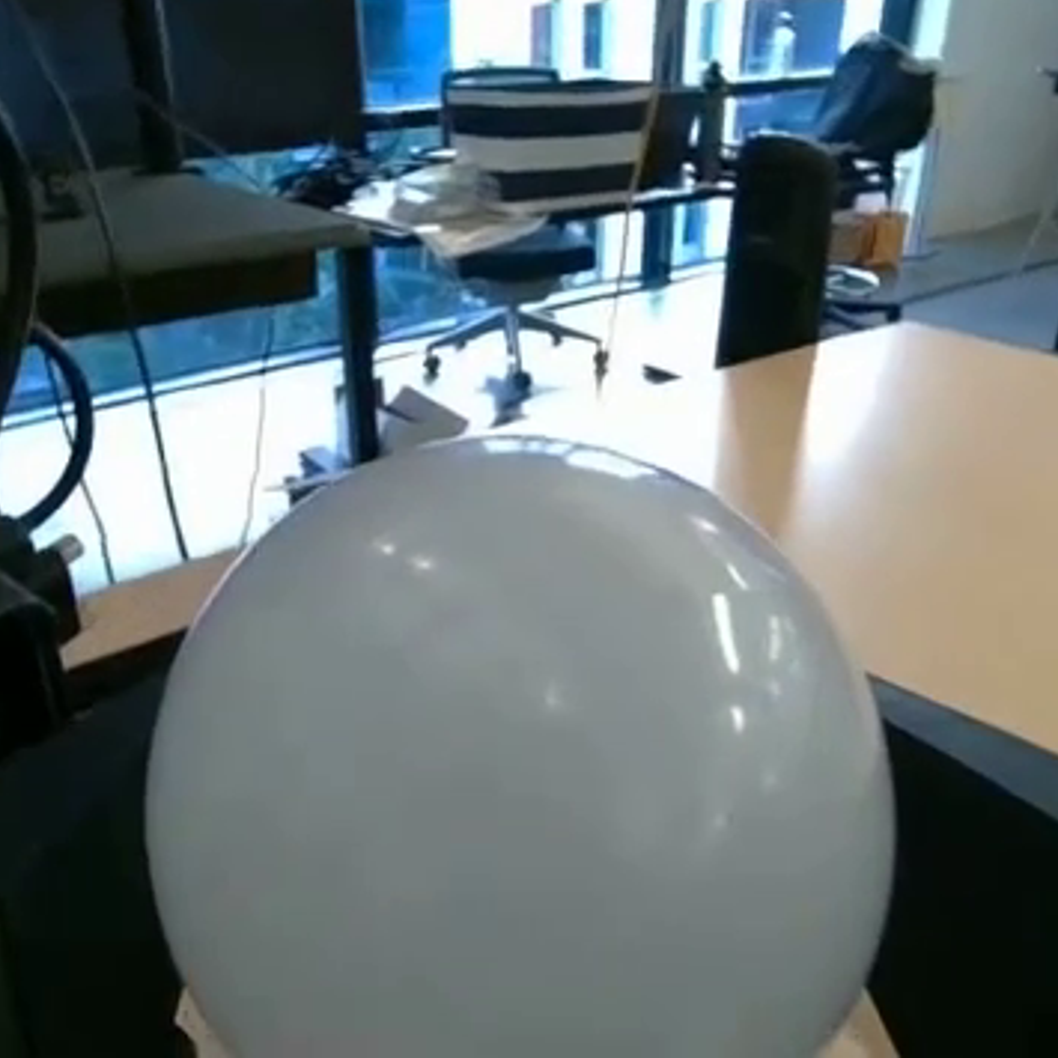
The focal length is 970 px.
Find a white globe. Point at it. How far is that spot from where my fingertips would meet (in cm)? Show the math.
Where the fingertips would meet: at (514, 687), depth ≈ 10.9 cm
White globe: at (517, 821), depth ≈ 6.2 cm
Ahead = object depth - fingertip depth = 6.2 - 10.9 = -4.7 cm
Right of the fingertips ≈ -0.4 cm
Down from the fingertips ≈ 0.1 cm
Distance = sqrt(ahead^2 + right^2 + down^2) = sqrt((-4.7)^2 + (-0.4)^2 + 0.1^2) = 4.7 cm
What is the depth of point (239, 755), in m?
0.069
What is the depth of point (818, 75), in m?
3.893
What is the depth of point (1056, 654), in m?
0.584
